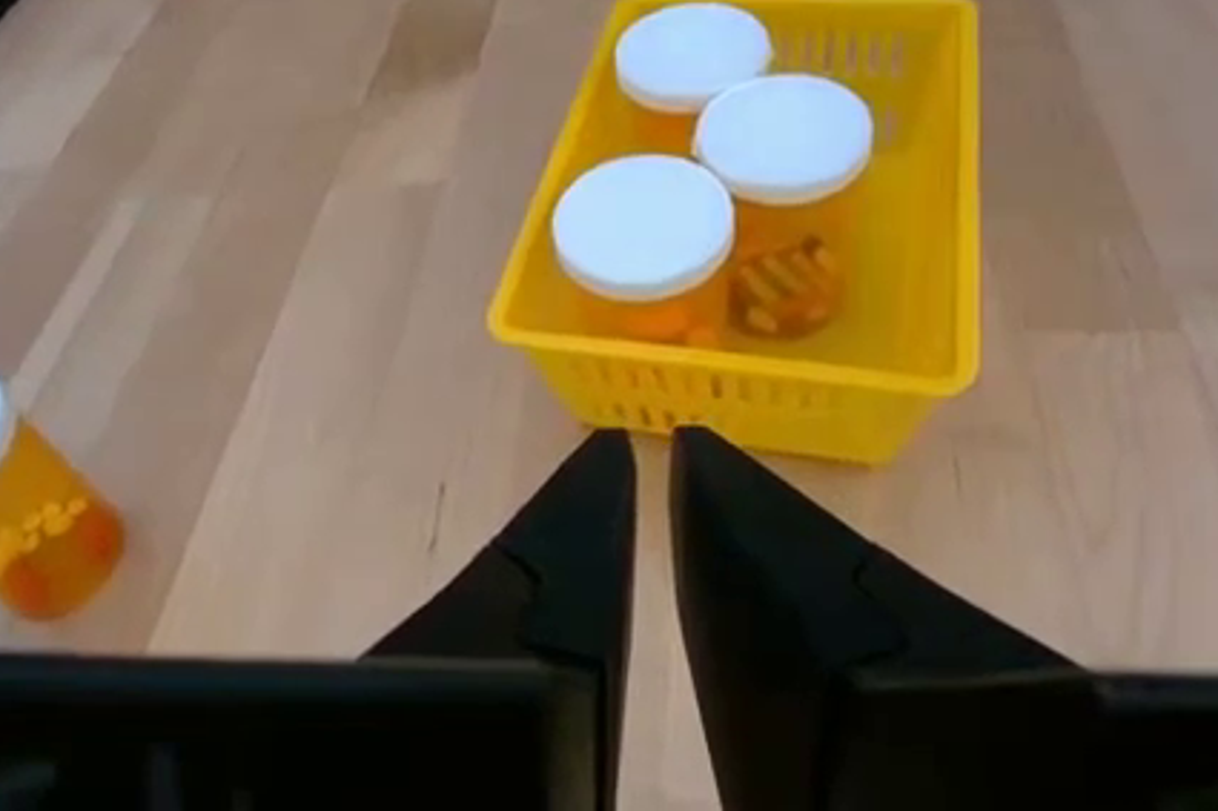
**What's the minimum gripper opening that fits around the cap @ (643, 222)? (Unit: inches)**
That'd be about 1.7 in.

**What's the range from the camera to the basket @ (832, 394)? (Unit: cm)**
Maybe 21.1 cm.

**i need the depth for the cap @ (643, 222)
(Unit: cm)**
Roughly 22.8 cm.

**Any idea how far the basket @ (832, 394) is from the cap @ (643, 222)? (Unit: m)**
Roughly 0.060 m.

